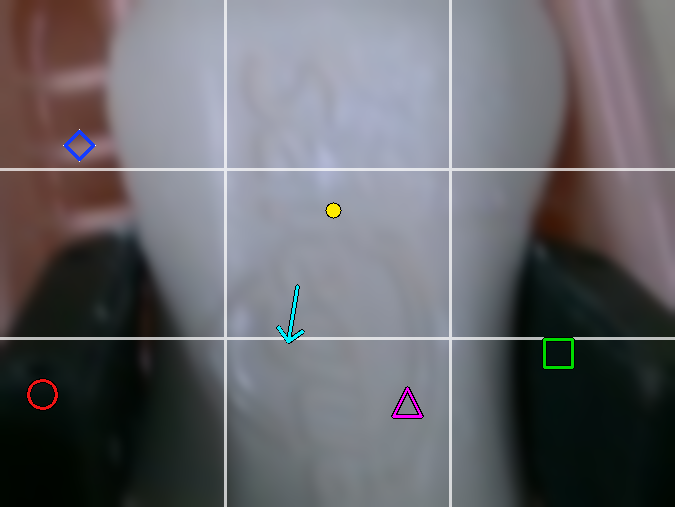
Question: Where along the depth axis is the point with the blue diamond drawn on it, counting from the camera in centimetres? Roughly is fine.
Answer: 11

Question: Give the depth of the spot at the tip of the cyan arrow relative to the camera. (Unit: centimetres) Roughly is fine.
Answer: 7

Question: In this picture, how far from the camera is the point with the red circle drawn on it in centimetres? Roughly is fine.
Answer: 7

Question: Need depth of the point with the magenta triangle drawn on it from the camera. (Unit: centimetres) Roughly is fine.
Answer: 7

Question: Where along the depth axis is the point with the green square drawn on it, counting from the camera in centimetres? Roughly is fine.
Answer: 8

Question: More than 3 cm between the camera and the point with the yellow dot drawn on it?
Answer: Yes.

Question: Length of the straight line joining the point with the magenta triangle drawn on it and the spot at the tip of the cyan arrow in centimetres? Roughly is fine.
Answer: 1

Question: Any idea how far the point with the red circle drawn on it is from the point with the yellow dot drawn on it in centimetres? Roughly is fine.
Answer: 3

